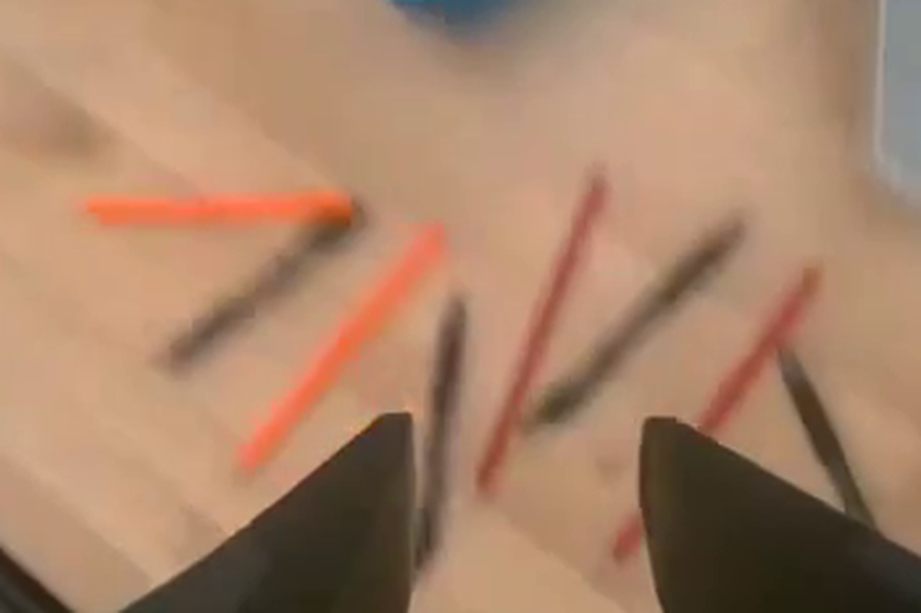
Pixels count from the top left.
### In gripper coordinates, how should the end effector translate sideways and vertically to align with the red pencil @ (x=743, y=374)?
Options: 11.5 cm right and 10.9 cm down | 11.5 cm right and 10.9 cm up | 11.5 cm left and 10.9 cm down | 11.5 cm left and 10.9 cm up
11.5 cm right and 10.9 cm down

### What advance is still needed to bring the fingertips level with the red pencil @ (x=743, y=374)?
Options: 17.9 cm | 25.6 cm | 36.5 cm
25.6 cm

